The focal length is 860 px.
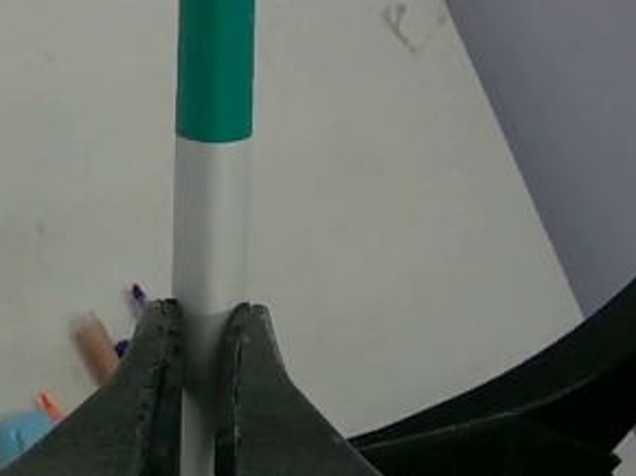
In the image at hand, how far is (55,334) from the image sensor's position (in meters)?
0.37

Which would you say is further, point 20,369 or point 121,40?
point 121,40

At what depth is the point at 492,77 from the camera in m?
0.78

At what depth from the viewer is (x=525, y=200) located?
0.71 m

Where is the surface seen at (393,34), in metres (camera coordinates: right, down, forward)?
(0.058, -0.158, 0.657)

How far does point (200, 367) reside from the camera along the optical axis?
0.372 feet

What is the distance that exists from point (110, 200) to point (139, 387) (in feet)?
1.05

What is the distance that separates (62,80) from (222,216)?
0.31 m

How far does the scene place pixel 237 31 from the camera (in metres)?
0.13

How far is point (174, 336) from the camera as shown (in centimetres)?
12.8

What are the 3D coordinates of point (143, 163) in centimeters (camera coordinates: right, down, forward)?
(-9.0, -3.9, 43.5)

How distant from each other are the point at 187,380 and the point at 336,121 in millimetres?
468

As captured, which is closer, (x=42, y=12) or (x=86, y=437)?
(x=86, y=437)

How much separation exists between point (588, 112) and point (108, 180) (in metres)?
0.46

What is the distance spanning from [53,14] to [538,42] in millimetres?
460

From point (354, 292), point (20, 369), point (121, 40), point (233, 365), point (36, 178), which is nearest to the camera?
point (233, 365)

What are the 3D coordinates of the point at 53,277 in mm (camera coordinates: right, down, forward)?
(-118, 17, 376)

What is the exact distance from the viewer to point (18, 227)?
371 mm

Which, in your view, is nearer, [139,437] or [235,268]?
[139,437]

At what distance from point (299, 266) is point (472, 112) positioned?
27.8 cm

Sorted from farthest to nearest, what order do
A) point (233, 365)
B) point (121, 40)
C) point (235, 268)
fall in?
point (121, 40) > point (235, 268) > point (233, 365)

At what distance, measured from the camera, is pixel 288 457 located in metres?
0.09

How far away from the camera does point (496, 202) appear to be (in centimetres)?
67.8
